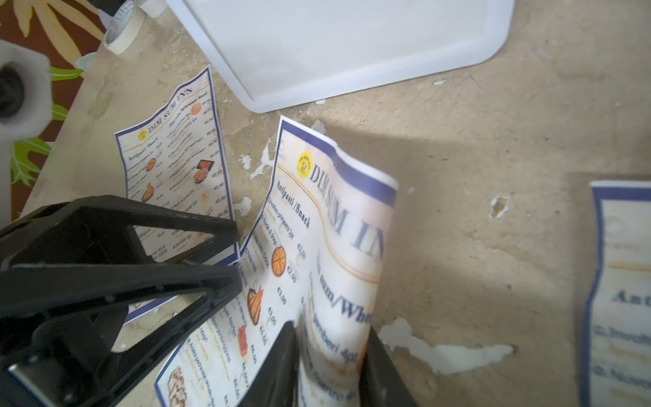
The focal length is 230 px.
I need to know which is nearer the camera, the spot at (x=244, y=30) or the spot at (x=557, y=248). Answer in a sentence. For the spot at (x=244, y=30) versus the spot at (x=557, y=248), closer to the camera is the spot at (x=557, y=248).
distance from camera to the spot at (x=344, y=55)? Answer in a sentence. Along the camera's viewing axis, the spot at (x=344, y=55) is 0.133 m out.
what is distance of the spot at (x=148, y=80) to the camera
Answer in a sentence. The distance between the lens and the spot at (x=148, y=80) is 0.302 m.
